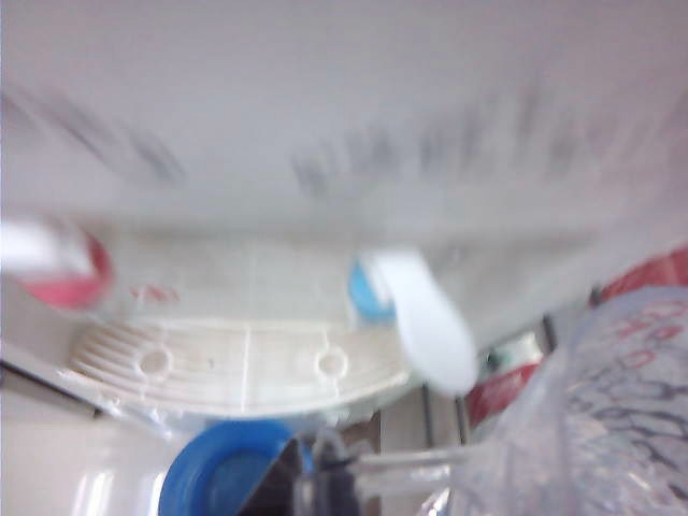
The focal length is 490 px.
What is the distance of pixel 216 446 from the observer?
69.5 cm

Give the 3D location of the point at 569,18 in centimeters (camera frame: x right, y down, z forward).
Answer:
(3.3, -3.7, 7.4)

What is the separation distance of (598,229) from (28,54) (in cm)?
14.0

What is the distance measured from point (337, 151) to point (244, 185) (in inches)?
0.96

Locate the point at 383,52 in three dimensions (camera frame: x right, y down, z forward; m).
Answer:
(0.005, -0.033, 0.079)

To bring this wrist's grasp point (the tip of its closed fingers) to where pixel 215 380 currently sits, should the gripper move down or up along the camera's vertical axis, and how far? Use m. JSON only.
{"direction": "down", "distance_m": 0.045}

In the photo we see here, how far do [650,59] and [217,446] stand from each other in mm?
728

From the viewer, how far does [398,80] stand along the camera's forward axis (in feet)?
0.276

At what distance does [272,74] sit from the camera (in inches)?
3.25

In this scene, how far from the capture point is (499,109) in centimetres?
9.2

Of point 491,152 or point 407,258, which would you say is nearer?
point 491,152

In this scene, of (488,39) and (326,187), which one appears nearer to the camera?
(488,39)

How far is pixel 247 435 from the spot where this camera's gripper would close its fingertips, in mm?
678

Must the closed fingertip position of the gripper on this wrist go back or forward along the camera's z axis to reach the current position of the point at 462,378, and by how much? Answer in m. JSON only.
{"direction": "forward", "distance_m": 0.042}

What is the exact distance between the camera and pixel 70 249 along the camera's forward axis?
0.463 feet

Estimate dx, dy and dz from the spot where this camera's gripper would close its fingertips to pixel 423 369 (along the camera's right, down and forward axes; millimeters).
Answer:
(29, -7, 43)

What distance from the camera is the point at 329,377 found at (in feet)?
1.142

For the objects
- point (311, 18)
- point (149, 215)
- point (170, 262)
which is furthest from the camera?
point (170, 262)

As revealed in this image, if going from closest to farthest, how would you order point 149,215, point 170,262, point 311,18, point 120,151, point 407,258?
point 311,18
point 120,151
point 149,215
point 407,258
point 170,262

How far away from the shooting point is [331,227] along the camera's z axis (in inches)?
5.12

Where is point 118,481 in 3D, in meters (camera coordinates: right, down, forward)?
(-0.349, 0.330, 0.729)

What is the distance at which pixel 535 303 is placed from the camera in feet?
0.700

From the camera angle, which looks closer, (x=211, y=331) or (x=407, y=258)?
(x=407, y=258)

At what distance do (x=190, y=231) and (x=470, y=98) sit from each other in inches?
3.17

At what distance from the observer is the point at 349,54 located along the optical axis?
0.079 m

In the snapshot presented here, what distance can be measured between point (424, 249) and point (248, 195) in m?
0.058
